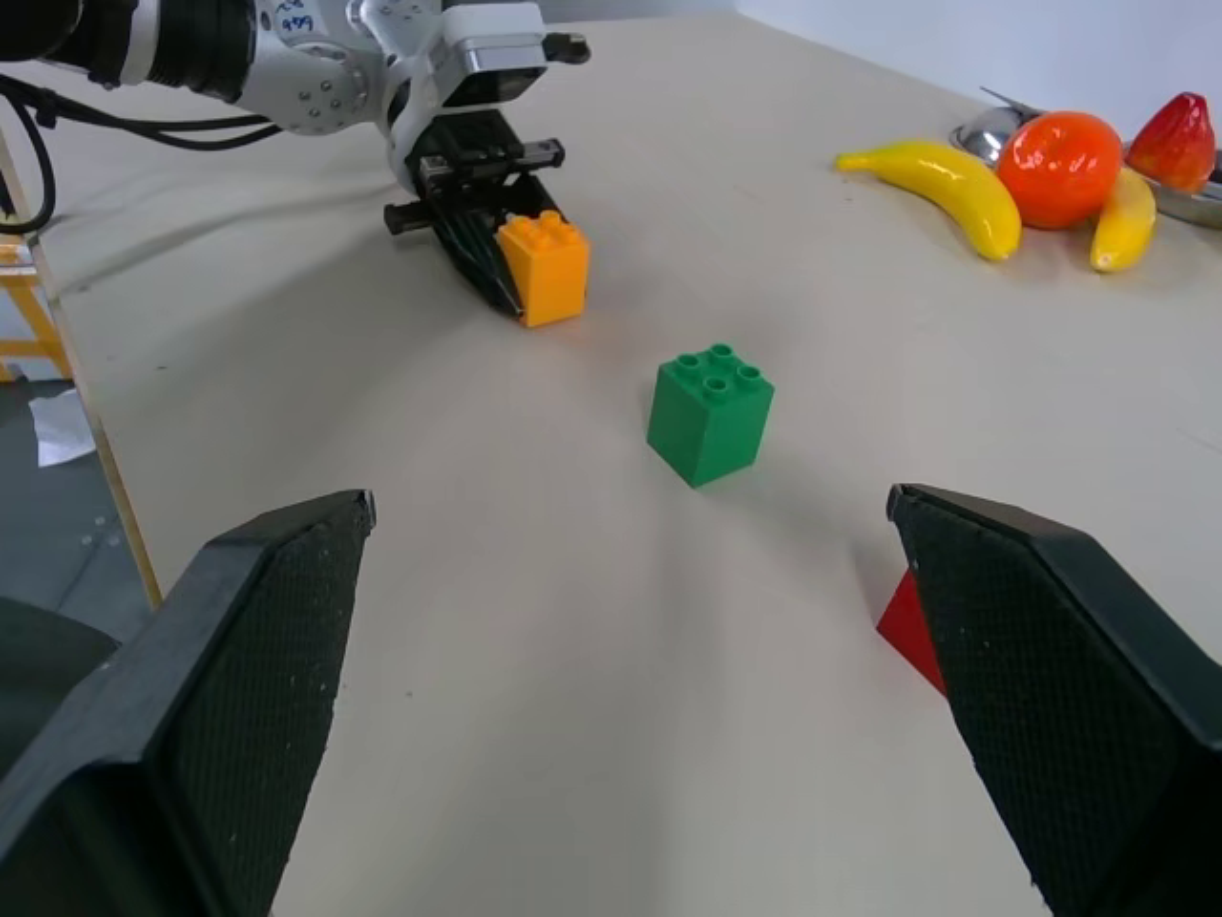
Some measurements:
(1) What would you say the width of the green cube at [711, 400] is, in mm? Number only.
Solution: 43
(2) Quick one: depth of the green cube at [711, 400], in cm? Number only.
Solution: 27
